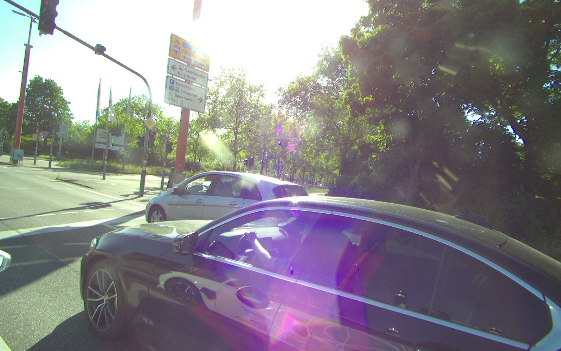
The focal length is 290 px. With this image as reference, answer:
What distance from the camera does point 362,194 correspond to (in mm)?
15421

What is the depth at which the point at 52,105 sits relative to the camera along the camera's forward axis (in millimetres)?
53048

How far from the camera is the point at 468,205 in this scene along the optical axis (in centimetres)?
1211

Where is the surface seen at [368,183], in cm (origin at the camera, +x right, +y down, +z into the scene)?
(477, -1, 1596)

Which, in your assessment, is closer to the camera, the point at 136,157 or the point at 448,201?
the point at 448,201

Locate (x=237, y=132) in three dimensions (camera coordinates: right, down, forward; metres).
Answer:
(-5.64, -6.29, 36.70)

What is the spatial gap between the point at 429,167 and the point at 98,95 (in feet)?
115

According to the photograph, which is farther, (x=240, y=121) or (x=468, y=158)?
(x=240, y=121)

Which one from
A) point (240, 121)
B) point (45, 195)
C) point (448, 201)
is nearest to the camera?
point (45, 195)

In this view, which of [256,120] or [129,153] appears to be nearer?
[256,120]

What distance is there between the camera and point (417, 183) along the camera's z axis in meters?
15.4

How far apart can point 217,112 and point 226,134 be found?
24.7ft

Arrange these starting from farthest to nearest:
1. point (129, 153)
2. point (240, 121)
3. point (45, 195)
point (129, 153), point (240, 121), point (45, 195)

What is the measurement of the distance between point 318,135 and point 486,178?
1734 cm

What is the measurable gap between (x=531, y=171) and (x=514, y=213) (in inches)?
190

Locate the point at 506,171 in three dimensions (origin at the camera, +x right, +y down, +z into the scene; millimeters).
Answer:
(10682, -526, 13718)

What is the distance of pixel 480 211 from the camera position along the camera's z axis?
11.8 metres

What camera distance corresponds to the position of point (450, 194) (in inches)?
519

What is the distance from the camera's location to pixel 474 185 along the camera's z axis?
45.0 feet

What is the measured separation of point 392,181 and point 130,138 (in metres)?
35.9

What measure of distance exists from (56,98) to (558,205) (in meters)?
69.7

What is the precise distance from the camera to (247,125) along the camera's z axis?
1419 inches

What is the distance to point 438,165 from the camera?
53.2ft
